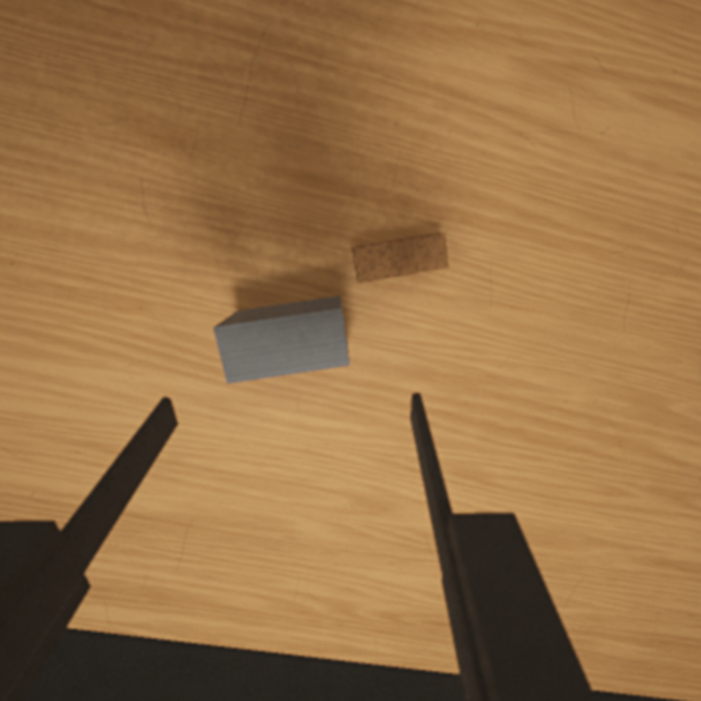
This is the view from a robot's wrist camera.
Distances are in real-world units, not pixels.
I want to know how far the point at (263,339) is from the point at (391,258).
8.6 centimetres

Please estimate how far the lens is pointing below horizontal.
73 degrees

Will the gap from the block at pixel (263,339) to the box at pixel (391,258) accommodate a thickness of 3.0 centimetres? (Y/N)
N

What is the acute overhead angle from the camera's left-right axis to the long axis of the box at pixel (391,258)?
10 degrees

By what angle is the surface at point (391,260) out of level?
0 degrees

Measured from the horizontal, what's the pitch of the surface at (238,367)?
0 degrees

